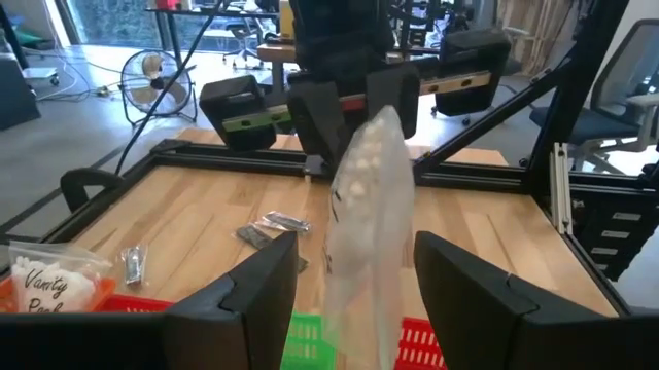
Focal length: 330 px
What's the approach distance from the fingertips to the green basket at pixel (307,350)? about 0.151 m
What is the lateral distance, with direction, from the gripper tips to the green basket at pixel (307,350)? left by 0.034 m
How far is the green basket at pixel (307,350) from the tool's pointing line, up or down, in the wrist camera image? down by 0.202 m
